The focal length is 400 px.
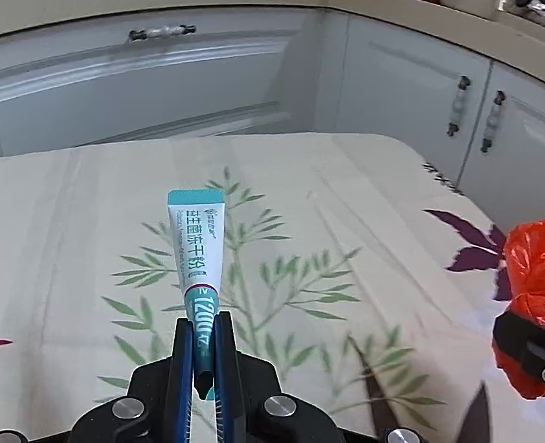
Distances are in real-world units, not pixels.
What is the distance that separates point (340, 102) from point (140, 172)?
65.0 centimetres

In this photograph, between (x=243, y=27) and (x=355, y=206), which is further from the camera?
(x=243, y=27)

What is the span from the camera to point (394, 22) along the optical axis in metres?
0.690

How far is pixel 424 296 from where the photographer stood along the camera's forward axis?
0.264 m

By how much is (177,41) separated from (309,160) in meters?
0.387

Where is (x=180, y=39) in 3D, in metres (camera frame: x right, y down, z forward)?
(-0.151, -0.319, 0.630)

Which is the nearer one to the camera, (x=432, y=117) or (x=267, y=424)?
(x=267, y=424)

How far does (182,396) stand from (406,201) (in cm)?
32.6

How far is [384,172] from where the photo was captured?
407 millimetres

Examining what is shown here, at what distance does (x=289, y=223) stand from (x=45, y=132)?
18.31 inches

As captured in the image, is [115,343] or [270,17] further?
[270,17]

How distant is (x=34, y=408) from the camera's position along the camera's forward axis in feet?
0.520

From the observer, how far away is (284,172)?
38.0 centimetres

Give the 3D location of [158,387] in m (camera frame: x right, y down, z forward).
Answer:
(-0.025, 0.038, 0.081)

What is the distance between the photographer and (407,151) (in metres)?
0.460

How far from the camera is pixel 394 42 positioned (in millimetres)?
724

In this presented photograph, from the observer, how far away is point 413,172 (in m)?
0.417

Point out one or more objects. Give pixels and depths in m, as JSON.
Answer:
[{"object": "tube", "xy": [197, 250], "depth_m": 0.136}, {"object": "table", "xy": [42, 250], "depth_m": 0.254}]
